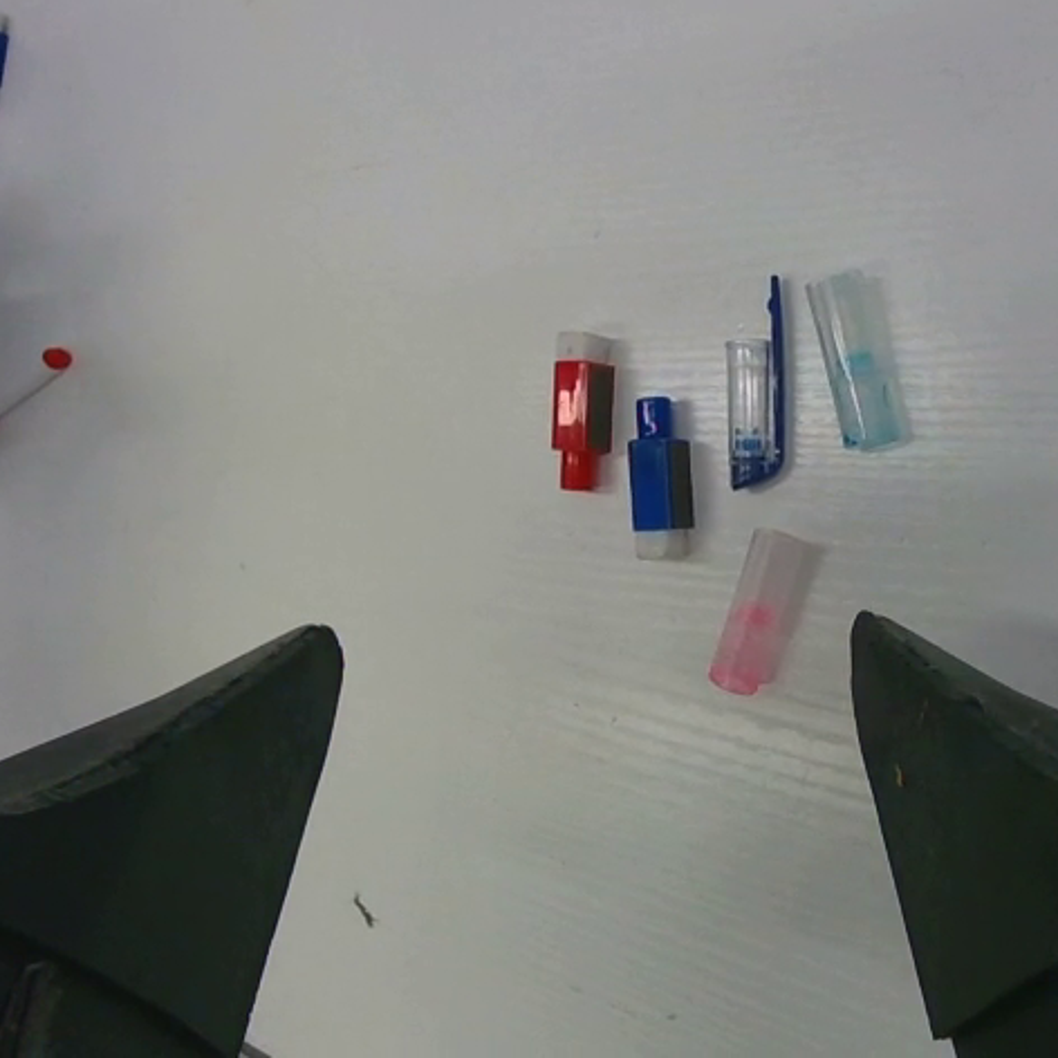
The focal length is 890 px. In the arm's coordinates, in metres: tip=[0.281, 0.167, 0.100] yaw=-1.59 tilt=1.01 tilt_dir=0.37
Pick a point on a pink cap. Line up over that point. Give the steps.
Pink cap: pixel (781, 559)
Spot straight below the gripper: (753, 614)
Error right in the picture ≈ 0.006 m
Error up in the picture ≈ 0.013 m
Picture right, in the arm's axes = (cos(yaw), sin(yaw)) = (cos(-1.59), sin(-1.59)) = (-0.019, -1.000)
Picture up, in the arm's axes = (-sin(yaw), cos(yaw)) = (1.000, -0.019)
Move = error right * picture right + error up * picture up = 0.006 * (-0.019, -1.000) + 0.013 * (1.000, -0.019) = (0.013, -0.006) m
New position = tip + move = (0.281, 0.167) + (0.013, -0.006) = (0.294, 0.161) m
Distance to move = sqrt(0.013^2 + (-0.006)^2) = 0.014 m
Lined up before moving (within 0.02 m)? 0.014 < 0.02, so yes
